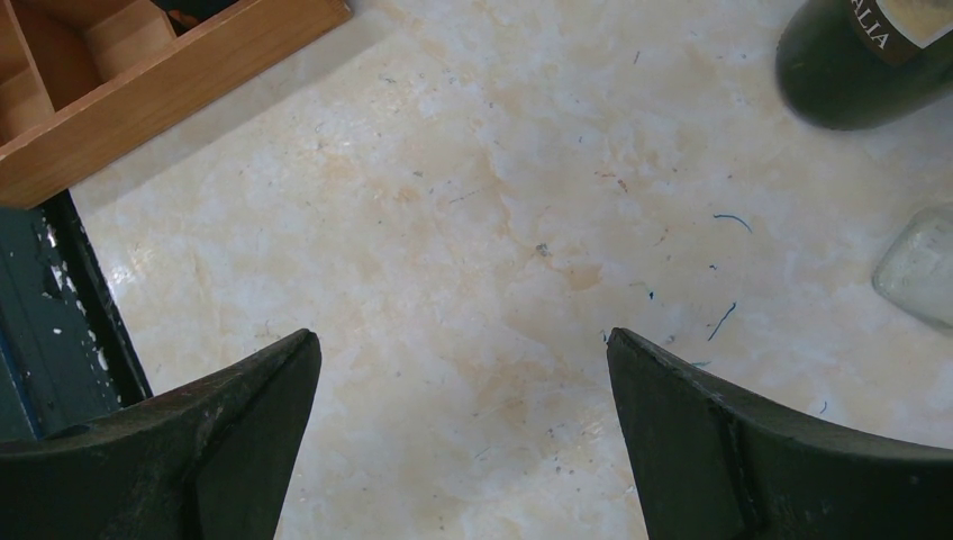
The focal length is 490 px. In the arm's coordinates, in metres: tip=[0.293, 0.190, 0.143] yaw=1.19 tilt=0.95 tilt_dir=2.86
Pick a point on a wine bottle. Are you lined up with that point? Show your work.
Wine bottle: at (864, 50)
Spot straight below the gripper: (498, 325)
Gap right in the image ≈ 0.151 m
Gap up in the image ≈ 0.112 m
Image right, in the arm's axes = (cos(yaw), sin(yaw)) = (cos(1.19), sin(1.19)) = (0.372, 0.928)
Image up, in the arm's axes = (-sin(yaw), cos(yaw)) = (-0.928, 0.372)
Move = gap right * image right + gap up * image up = 0.151 * (0.372, 0.928) + 0.112 * (-0.928, 0.372) = (-0.048, 0.182) m
New position = tip + move = (0.293, 0.190) + (-0.048, 0.182) = (0.245, 0.372) m
Length of the move = sqrt((-0.048)^2 + 0.182^2) = 0.188 m
Lined up (within 0.02 m)? 0.188 >= 0.02, so no
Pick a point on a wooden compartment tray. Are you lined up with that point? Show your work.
Wooden compartment tray: at (100, 68)
Spot straight below the gripper: (498, 325)
Gap right in the image ≈ -0.267 m
Gap up in the image ≈ 0.169 m
Image right, in the arm's axes = (cos(yaw), sin(yaw)) = (cos(1.19), sin(1.19)) = (0.372, 0.928)
Image up, in the arm's axes = (-sin(yaw), cos(yaw)) = (-0.928, 0.372)
Move = gap right * image right + gap up * image up = -0.267 * (0.372, 0.928) + 0.169 * (-0.928, 0.372) = (-0.256, -0.185) m
New position = tip + move = (0.293, 0.190) + (-0.256, -0.185) = (0.037, 0.005) m
Length of the move = sqrt((-0.256)^2 + (-0.185)^2) = 0.316 m
Lined up (within 0.02 m)? 0.316 >= 0.02, so no
